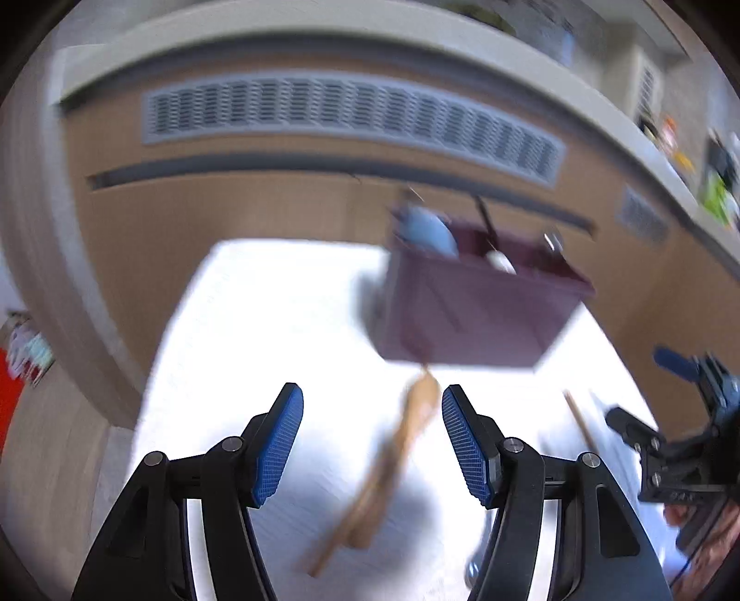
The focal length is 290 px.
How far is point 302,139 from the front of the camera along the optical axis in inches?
11.30

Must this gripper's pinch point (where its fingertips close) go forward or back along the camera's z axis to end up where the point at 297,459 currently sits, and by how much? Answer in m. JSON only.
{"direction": "forward", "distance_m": 0.031}

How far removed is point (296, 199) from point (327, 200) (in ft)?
0.133

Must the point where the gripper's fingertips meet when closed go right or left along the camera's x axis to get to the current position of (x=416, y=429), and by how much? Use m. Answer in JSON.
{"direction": "right", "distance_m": 0.033}

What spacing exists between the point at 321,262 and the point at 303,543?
0.290 meters

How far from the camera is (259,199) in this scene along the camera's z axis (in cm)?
33.1

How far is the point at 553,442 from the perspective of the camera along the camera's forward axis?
7.60 inches

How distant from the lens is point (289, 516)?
0.433 ft

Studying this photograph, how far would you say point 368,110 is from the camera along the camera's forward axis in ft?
0.888

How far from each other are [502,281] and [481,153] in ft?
0.765

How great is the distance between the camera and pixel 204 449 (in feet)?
0.489

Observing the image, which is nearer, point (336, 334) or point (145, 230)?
point (336, 334)

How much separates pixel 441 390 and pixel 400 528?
117 millimetres

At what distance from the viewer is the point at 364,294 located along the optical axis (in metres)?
0.302

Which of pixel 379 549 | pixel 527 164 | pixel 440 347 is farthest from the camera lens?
pixel 527 164

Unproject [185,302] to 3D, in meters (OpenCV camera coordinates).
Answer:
(-0.183, -0.010, 0.238)

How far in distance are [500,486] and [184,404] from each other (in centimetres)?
20.3

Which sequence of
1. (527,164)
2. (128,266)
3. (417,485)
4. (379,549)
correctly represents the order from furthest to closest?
(128,266)
(527,164)
(417,485)
(379,549)

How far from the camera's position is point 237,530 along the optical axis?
0.042 metres

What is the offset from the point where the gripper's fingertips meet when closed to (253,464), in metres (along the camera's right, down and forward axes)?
(-0.032, 0.007, -0.065)

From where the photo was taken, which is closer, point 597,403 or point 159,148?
point 597,403

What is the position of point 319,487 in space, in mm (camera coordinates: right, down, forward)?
(-32, 108, 150)

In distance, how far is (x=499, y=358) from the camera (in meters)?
0.237

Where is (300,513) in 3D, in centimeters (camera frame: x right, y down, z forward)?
(-4.2, 11.9, 13.5)

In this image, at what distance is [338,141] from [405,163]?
0.286ft

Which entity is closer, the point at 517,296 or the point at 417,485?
the point at 417,485

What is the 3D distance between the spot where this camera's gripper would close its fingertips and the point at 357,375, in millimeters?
94
